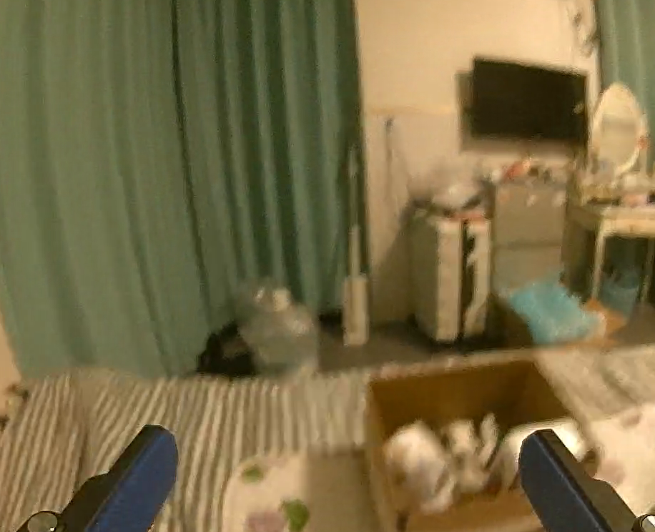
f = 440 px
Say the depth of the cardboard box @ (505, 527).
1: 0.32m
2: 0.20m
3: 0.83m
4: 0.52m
1: 0.32m
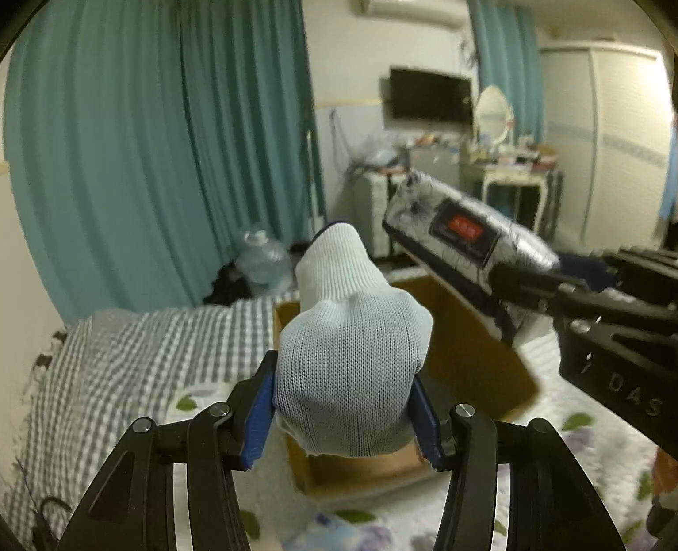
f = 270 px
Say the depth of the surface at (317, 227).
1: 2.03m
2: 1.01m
1: 2.03m
